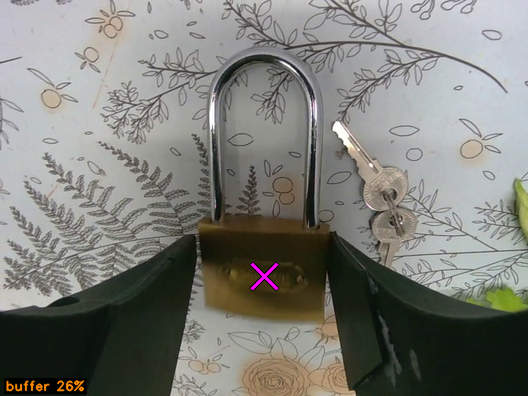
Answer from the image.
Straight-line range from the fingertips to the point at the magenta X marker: 1.6cm.
